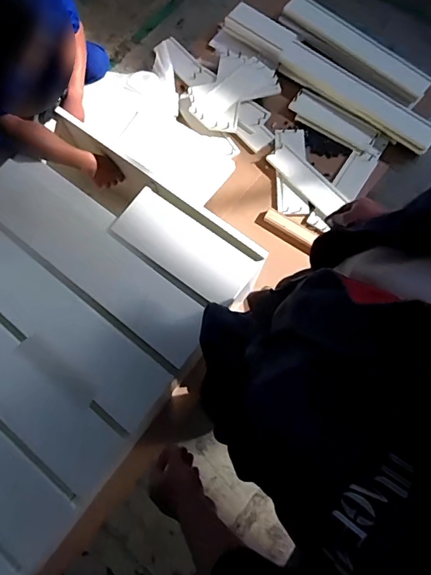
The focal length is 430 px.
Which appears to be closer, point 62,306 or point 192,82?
point 62,306

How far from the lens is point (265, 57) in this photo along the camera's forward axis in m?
1.650

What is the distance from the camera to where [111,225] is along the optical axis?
3.648ft

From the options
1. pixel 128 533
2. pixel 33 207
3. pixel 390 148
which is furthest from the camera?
pixel 390 148

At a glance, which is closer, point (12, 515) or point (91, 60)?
point (12, 515)

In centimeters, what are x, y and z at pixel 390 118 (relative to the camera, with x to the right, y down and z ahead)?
(66.2, -64.5, 162.8)

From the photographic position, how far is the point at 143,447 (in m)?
1.395

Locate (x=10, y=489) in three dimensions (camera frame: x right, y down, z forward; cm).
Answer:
(-53.6, 52.2, 113.9)

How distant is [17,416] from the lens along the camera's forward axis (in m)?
1.047

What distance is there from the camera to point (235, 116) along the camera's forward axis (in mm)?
1609

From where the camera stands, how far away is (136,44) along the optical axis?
5.736 ft

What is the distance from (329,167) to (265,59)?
1.673 feet

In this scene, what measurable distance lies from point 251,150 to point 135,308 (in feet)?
2.926

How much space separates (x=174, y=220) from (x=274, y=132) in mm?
760

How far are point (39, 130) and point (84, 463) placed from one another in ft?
2.900

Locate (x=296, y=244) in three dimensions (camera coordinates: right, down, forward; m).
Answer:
(0.292, -0.162, 1.573)

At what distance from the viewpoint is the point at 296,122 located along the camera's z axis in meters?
1.659

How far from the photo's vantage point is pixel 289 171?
1.578 meters

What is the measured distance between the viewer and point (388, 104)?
1640mm

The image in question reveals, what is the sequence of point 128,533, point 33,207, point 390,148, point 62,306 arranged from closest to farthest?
point 33,207, point 62,306, point 128,533, point 390,148

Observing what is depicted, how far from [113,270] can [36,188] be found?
29.7 centimetres

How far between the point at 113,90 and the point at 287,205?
2.570 ft

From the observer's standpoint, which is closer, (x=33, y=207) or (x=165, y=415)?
(x=33, y=207)
